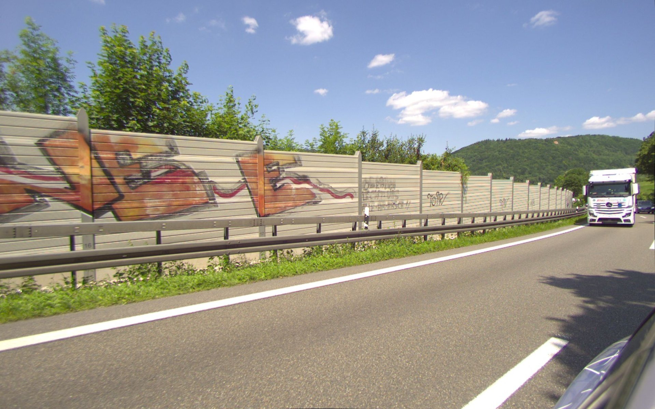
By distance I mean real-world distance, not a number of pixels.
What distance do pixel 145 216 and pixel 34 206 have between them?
188 cm

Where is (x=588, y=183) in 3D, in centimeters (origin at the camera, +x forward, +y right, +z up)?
(2448, 1922, 115)

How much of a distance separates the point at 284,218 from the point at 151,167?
3.15 m

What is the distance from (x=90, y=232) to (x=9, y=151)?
2207 mm

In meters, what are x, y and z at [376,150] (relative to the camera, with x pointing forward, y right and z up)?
(17.00, 2.68, 2.41)

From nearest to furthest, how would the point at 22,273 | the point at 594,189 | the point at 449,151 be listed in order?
the point at 22,273 → the point at 449,151 → the point at 594,189

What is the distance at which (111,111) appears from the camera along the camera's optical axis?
9582 millimetres

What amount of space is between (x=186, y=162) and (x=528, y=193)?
1007 inches

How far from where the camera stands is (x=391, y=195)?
1316 centimetres

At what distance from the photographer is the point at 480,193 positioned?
19.0 meters

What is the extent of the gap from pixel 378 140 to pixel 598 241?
10114 millimetres

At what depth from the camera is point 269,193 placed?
9.58 m

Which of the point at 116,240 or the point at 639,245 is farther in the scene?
the point at 639,245

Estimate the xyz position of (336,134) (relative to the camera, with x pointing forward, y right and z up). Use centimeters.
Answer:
(1304, 51, 244)

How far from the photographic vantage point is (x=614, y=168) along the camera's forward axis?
25.2m

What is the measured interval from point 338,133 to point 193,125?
6.59 m

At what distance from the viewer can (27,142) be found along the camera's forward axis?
621 cm

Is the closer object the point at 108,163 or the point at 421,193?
the point at 108,163

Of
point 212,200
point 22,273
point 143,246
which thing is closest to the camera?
point 22,273

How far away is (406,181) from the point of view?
1392 cm

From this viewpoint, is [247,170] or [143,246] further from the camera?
[247,170]

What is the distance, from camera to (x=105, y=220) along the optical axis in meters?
7.01

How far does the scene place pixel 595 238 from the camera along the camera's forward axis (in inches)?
580
